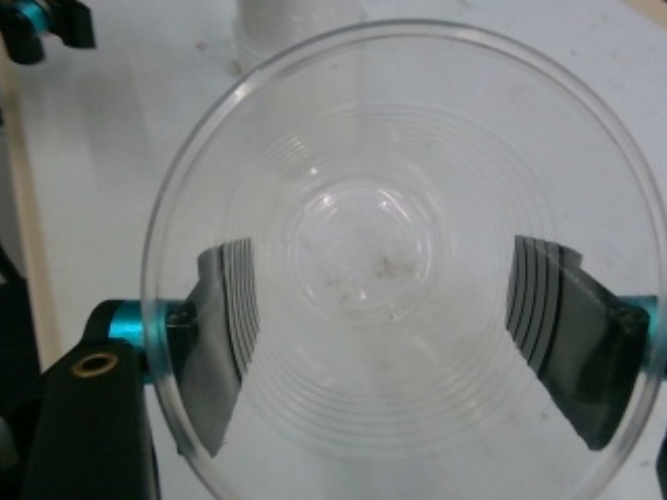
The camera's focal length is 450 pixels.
Query: How far is the point at (78, 461) from where the picture was taken?
Result: ~0.049 m.
Query: Roughly how much farther back than the point at (113, 207) is the point at (647, 101)?
Result: ~0.047 m.
Query: How far is the point at (86, 115) from where the picture was taken?
Result: ~0.330 m.
Query: Looking at this photo, what's the depth of the point at (169, 78)?
Result: ~0.353 m.
